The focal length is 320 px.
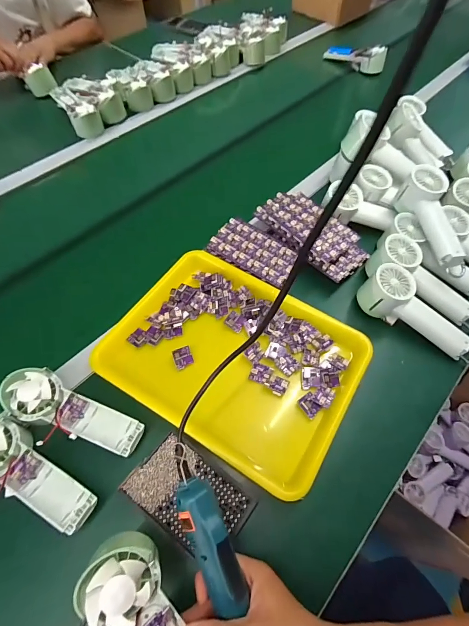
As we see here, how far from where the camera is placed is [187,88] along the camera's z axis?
860 mm

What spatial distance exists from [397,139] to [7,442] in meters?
0.792

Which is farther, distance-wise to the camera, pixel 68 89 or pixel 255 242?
pixel 68 89

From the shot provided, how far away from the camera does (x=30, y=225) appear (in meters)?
0.746

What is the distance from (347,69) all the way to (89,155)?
750 mm

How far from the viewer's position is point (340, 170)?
0.646 meters

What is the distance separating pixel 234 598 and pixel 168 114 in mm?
984

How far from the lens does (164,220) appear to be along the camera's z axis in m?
0.640

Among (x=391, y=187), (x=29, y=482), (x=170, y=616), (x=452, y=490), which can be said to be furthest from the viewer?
(x=452, y=490)

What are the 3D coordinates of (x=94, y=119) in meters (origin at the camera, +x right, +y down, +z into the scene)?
(-0.308, -0.427, 0.755)

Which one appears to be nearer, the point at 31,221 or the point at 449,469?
the point at 31,221

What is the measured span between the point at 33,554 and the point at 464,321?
71.0cm

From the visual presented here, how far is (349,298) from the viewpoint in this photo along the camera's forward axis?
535 millimetres

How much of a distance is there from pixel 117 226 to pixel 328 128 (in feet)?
2.336

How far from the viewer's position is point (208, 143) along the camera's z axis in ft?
3.291

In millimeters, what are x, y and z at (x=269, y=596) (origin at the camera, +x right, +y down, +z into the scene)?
(33, 261, 284)

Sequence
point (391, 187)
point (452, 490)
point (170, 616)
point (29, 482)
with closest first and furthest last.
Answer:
point (170, 616) < point (29, 482) < point (391, 187) < point (452, 490)

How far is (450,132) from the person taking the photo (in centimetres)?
101.3

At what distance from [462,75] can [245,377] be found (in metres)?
1.135

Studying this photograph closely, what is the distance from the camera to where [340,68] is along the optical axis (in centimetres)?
94.4

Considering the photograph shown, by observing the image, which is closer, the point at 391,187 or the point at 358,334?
the point at 358,334

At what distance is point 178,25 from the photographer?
3.841 ft

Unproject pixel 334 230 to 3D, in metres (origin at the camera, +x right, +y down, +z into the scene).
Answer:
(0.165, -0.133, 0.528)
